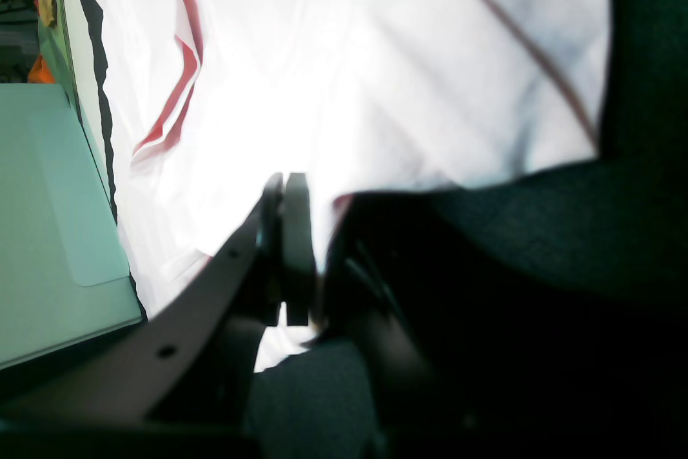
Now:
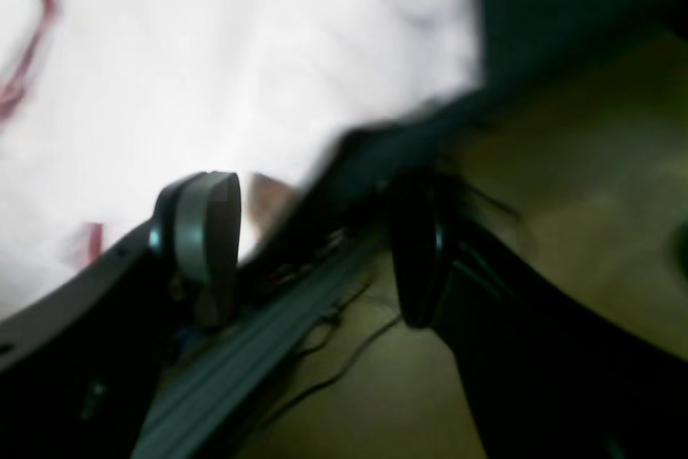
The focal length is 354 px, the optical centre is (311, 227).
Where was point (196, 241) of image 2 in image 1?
moved
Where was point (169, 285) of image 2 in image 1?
on the gripper
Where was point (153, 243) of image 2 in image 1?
on the gripper
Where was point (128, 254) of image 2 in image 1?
on the gripper
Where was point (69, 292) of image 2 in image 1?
on the gripper
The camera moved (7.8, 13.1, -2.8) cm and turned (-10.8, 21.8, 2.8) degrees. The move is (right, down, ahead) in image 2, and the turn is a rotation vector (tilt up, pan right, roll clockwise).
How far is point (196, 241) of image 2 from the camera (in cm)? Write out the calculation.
Same point in image 1: it moved, so can't triangulate
Estimated depth ≈ 7.8 cm
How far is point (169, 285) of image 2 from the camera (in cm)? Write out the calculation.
Same point in image 1: it moves with the camera, so can't triangulate
Estimated depth ≈ 8.1 cm
